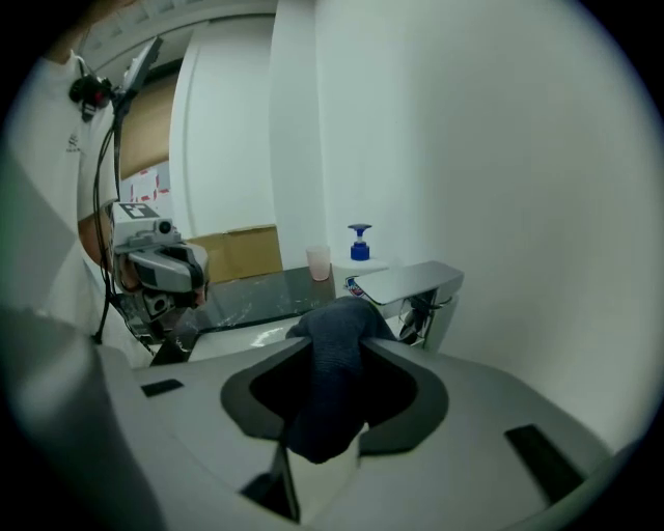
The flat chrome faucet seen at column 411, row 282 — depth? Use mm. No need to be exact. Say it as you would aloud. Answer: One hundred twenty-one millimetres
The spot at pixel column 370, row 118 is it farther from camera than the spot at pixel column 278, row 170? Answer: No
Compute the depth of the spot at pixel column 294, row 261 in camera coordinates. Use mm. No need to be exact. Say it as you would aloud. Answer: Six hundred sixty-one millimetres
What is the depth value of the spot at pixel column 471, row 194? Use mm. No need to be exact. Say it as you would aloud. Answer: One hundred thirty-seven millimetres
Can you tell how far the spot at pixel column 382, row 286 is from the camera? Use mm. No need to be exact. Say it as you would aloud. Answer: One hundred sixteen millimetres
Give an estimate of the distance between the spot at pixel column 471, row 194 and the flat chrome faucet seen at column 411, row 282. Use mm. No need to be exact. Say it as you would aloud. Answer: One hundred thirty-three millimetres
